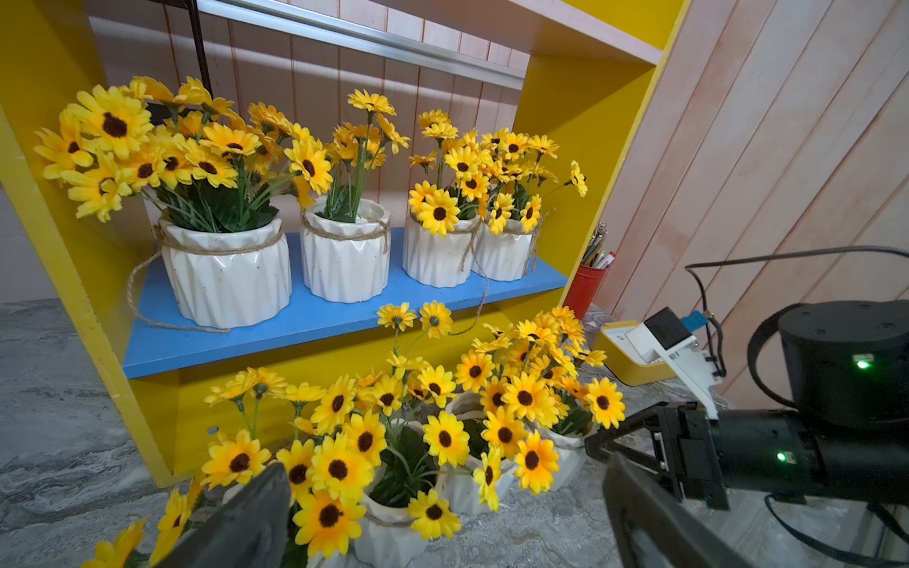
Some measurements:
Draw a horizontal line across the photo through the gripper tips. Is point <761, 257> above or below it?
Above
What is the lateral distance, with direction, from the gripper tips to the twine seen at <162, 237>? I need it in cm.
Left: 21.8 centimetres
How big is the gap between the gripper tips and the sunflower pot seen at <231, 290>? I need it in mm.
236 millimetres
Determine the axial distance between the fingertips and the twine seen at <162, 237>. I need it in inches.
6.8 inches
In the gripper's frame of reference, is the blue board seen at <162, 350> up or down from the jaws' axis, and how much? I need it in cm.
Down: 5.8 centimetres
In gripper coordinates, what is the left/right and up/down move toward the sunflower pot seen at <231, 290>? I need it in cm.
Left: 16.9 centimetres; down: 2.5 centimetres
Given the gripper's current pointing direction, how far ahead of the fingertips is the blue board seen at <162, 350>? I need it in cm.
13.4 centimetres
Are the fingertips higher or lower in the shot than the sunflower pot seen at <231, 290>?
Lower
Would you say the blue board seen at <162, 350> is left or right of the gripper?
Left
